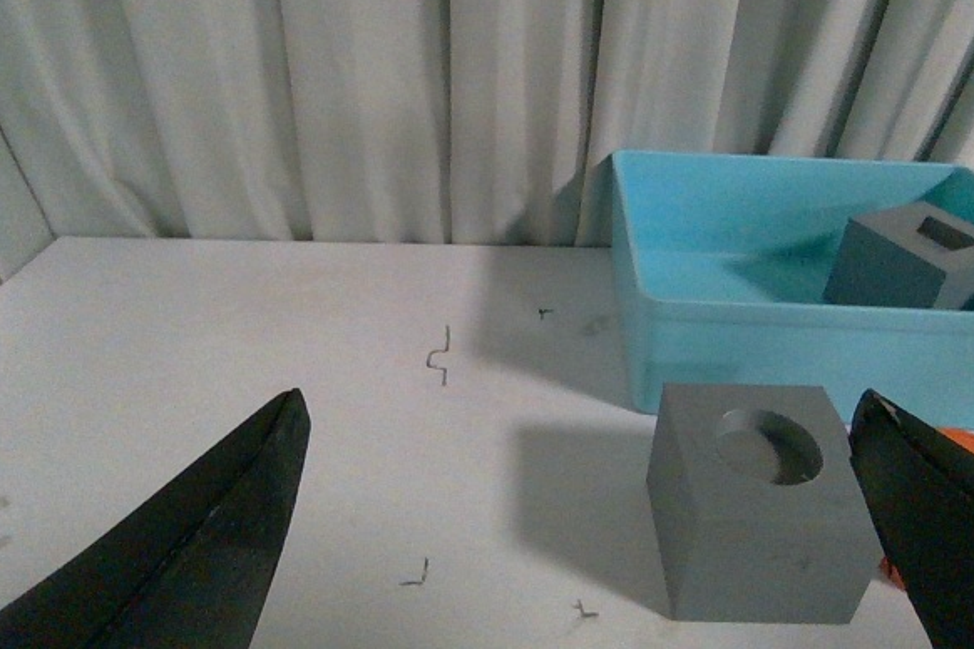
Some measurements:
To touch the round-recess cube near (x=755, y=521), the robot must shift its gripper 103 mm right, 180 mm down and 120 mm forward.
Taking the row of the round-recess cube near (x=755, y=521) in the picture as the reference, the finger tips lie above it.
